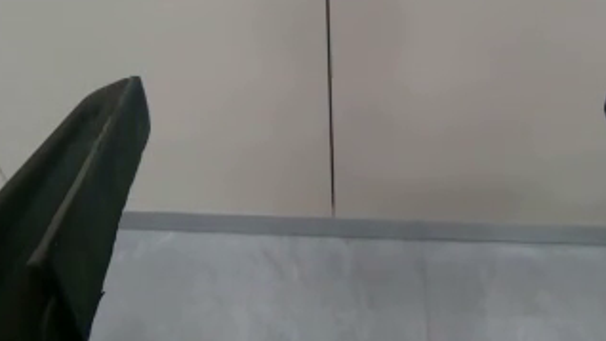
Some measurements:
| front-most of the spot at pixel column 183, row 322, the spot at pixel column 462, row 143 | spot at pixel column 462, row 143 |
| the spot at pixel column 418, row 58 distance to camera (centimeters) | 58 |
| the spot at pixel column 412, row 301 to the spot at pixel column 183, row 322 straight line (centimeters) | 30 |
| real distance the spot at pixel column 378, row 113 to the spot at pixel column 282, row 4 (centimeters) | 16 |
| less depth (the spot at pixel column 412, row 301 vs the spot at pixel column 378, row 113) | spot at pixel column 378, row 113 |
